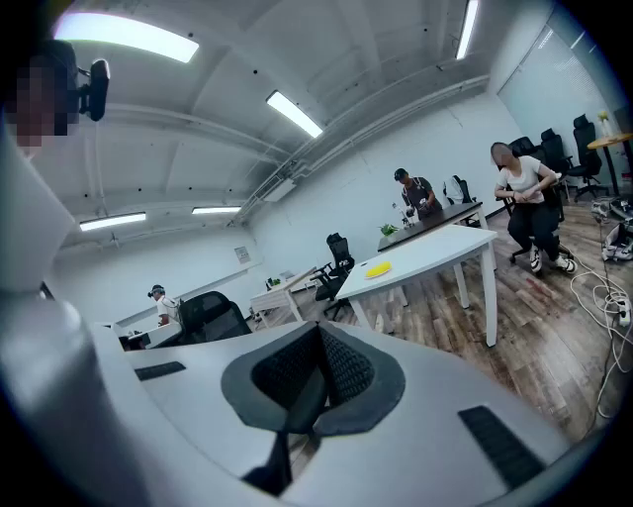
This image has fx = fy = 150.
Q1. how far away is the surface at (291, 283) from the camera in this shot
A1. Approx. 2.264 meters.

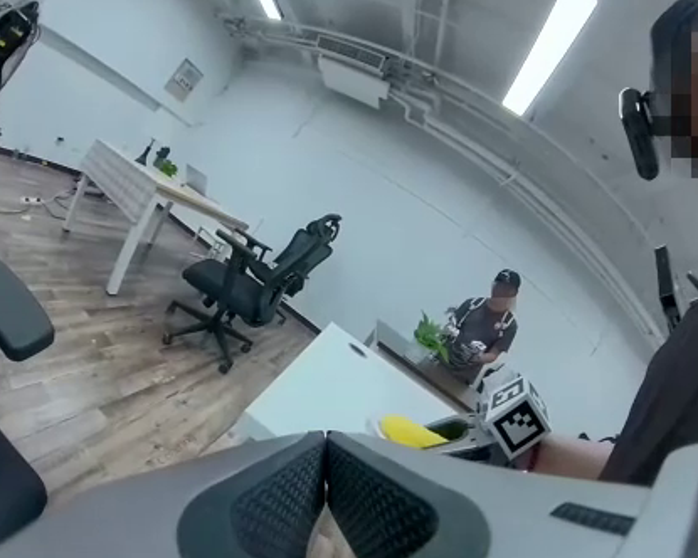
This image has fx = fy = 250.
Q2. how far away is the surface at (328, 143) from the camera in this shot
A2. Approx. 3.234 meters.

